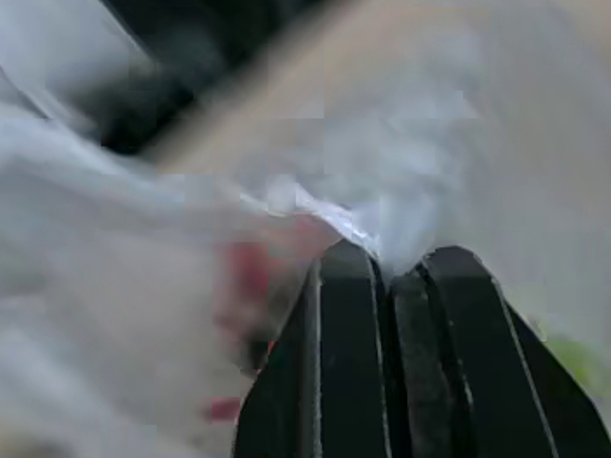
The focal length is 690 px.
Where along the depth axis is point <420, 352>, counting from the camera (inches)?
2.7 inches
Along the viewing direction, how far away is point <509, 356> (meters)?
0.066 meters
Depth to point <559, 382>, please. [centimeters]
6.5 centimeters
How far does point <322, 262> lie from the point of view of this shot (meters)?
0.083 meters
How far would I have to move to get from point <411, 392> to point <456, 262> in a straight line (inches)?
0.8 inches
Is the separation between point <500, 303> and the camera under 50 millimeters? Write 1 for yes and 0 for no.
0
